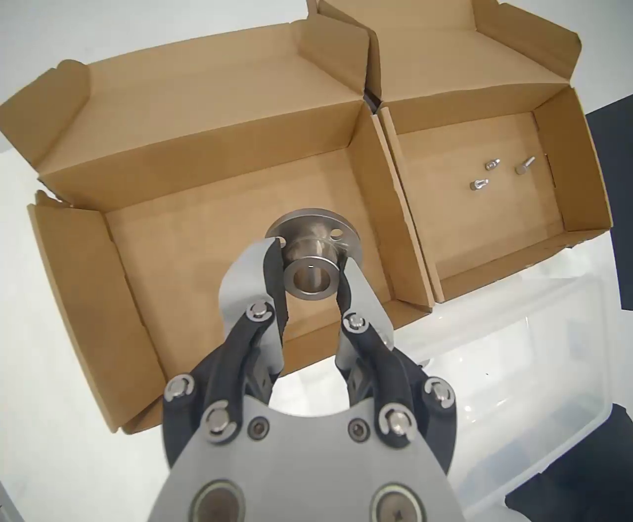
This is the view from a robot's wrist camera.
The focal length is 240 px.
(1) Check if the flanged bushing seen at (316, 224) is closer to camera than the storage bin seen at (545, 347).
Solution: yep
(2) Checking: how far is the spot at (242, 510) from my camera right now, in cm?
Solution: 4.5 centimetres
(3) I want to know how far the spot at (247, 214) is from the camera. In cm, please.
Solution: 27.4 centimetres
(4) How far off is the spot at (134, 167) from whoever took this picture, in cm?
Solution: 21.3 centimetres
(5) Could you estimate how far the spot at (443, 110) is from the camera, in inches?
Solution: 11.0 inches
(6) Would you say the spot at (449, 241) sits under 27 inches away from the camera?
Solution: yep
